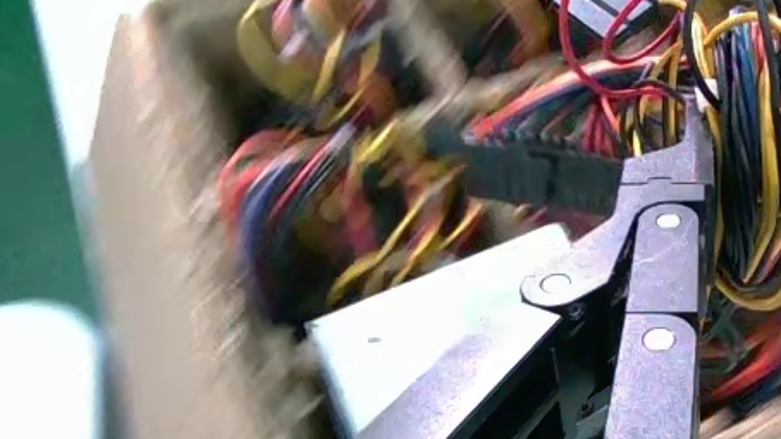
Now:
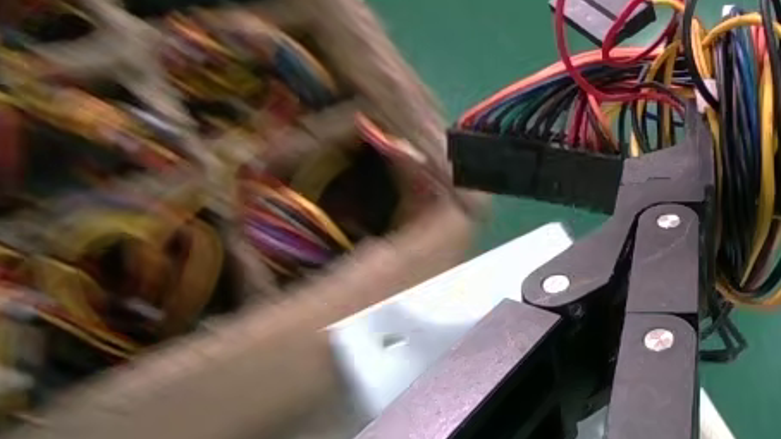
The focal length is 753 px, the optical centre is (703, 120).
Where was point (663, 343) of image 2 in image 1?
on the gripper
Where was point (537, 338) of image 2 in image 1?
on the gripper
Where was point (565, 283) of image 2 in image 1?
on the gripper
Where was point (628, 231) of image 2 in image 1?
on the gripper
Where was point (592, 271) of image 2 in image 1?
on the gripper
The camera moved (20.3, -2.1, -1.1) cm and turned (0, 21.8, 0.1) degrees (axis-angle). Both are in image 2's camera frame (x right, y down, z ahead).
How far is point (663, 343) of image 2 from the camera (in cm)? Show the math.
In image 1: it moves with the camera, so can't triangulate
Depth ~ 8.8 cm
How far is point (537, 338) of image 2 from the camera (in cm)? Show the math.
In image 1: it moves with the camera, so can't triangulate
Depth ~ 9.0 cm
